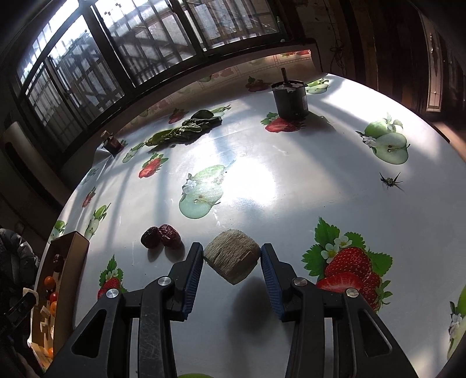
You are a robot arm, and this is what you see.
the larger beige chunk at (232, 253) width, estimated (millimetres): 32
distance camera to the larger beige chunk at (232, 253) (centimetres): 10.6
